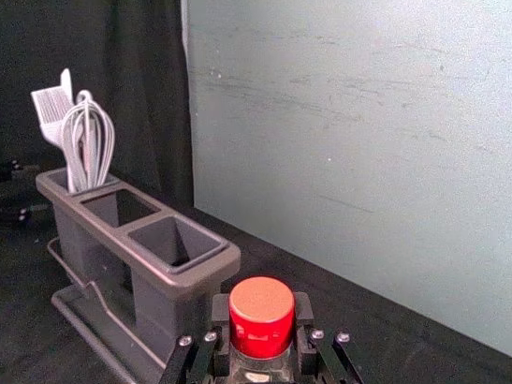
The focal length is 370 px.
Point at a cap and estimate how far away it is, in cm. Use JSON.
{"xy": [261, 313], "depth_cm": 13.7}
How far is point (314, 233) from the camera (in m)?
0.871
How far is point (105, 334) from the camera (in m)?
0.375
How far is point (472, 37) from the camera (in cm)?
56.7
